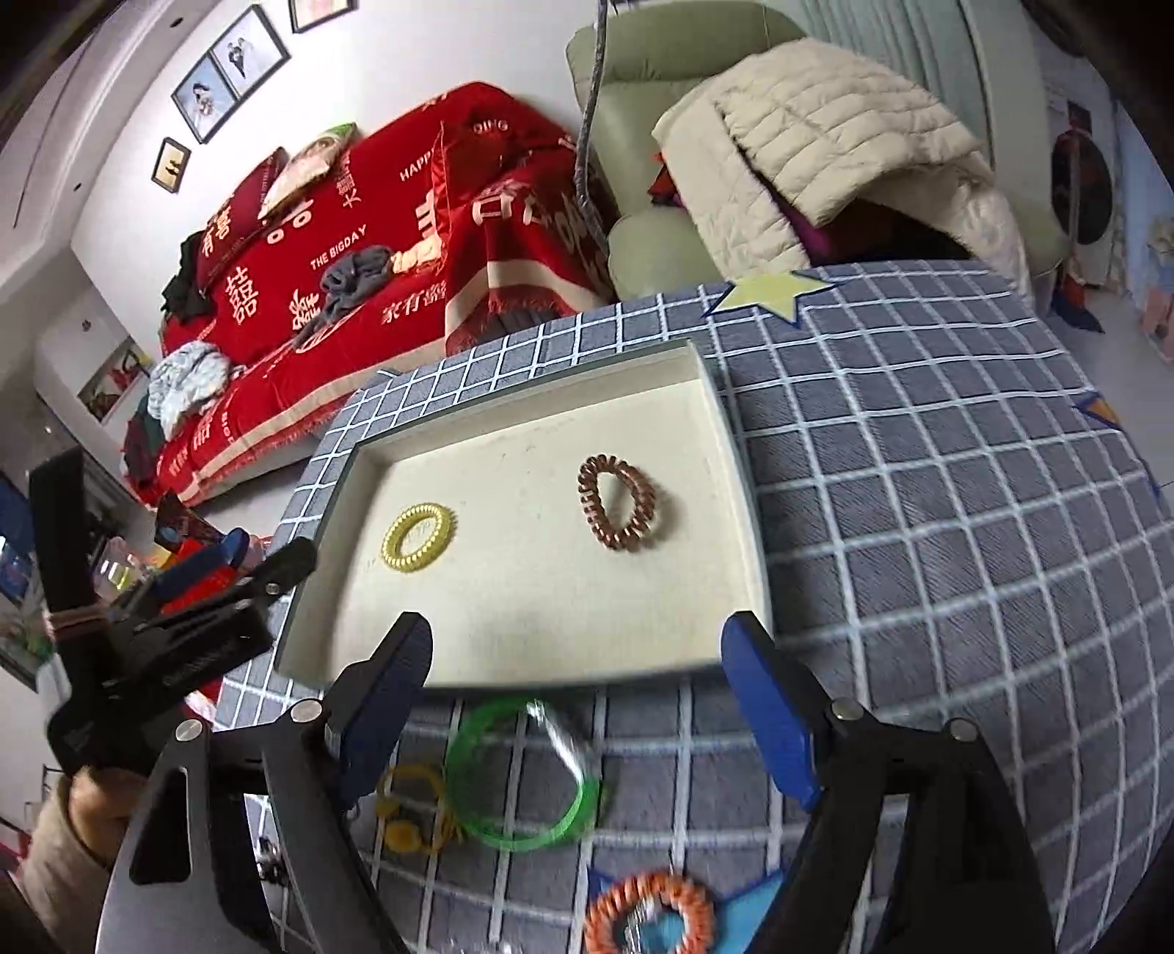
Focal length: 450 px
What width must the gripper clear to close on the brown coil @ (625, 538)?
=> 4.1 centimetres
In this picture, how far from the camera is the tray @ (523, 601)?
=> 24.1 centimetres
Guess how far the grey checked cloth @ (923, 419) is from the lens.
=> 21.3 centimetres
